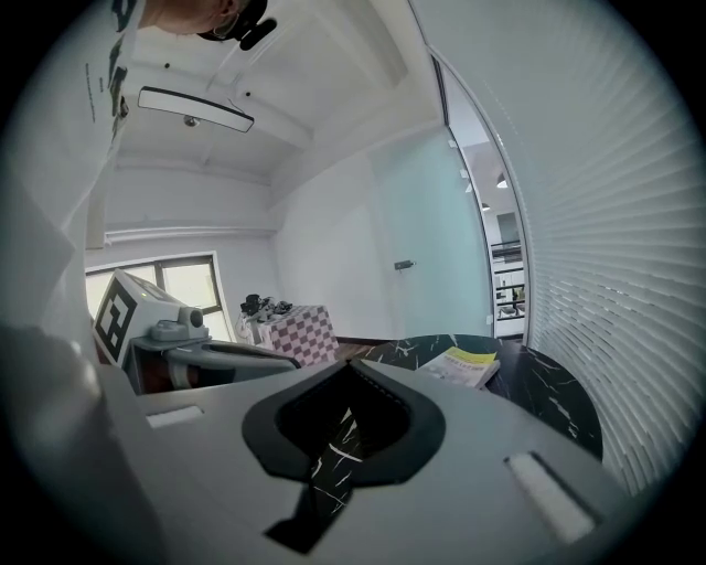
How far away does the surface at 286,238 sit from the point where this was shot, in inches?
About 104.2 inches.
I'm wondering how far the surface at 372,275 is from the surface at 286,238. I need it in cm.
Roughly 166.2 centimeters in a straight line.
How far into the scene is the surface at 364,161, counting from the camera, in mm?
I'd say 1755 millimeters.
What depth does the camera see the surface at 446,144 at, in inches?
It's roughly 49.9 inches from the lens.
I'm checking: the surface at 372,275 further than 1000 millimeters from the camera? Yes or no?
yes
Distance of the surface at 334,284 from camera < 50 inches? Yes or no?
no
